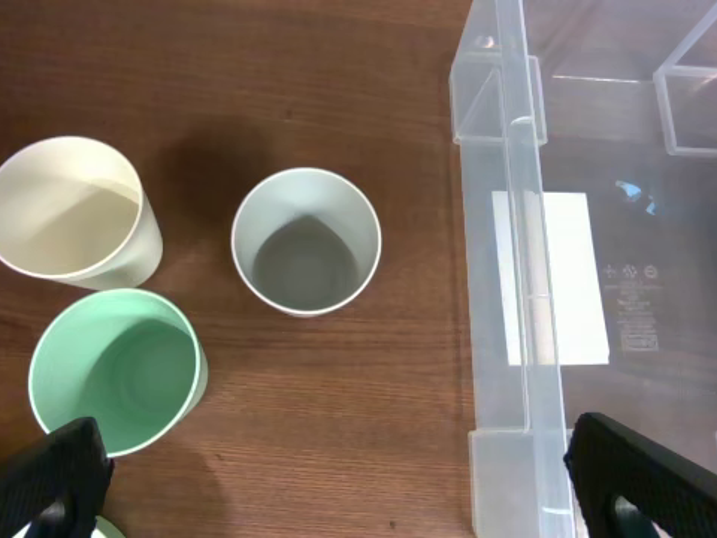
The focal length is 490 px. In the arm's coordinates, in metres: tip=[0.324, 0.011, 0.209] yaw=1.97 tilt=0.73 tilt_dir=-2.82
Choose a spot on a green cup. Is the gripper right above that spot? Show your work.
Green cup: pixel (118, 365)
Spot straight below the gripper: (315, 417)
Offset right in the image ≈ -0.121 m
Offset up in the image ≈ 0.029 m
Image right, in the arm's axes = (cos(yaw), sin(yaw)) = (cos(1.97), sin(1.97)) = (-0.389, 0.921)
Image up, in the arm's axes = (-sin(yaw), cos(yaw)) = (-0.921, -0.389)
Move = offset right × image right + offset up × image up = -0.121 × (-0.389, 0.921) + 0.029 × (-0.921, -0.389) = (0.020, -0.123) m
New position = tip + move = (0.324, 0.011) + (0.020, -0.123) = (0.344, -0.112) m
Distance to move = √(0.020² + (-0.123)²) = 0.125 m
Lined up (within 0.02 m)? 0.125 ≥ 0.02, so no
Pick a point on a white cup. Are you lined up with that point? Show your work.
White cup: pixel (67, 221)
Spot straight below the gripper: (315, 417)
Offset right in the image ≈ -0.157 m
Offset up in the image ≈ 0.114 m
Image right, in the arm's axes = (cos(yaw), sin(yaw)) = (cos(1.97), sin(1.97)) = (-0.389, 0.921)
Image up, in the arm's axes = (-sin(yaw), cos(yaw)) = (-0.921, -0.389)
Move = offset right × image right + offset up × image up = -0.157 × (-0.389, 0.921) + 0.114 × (-0.921, -0.389) = (-0.044, -0.189) m
New position = tip + move = (0.324, 0.011) + (-0.044, -0.189) = (0.280, -0.178) m
Distance to move = √((-0.044)² + (-0.189)²) = 0.194 m
Lined up (within 0.02 m)? 0.194 ≥ 0.02, so no
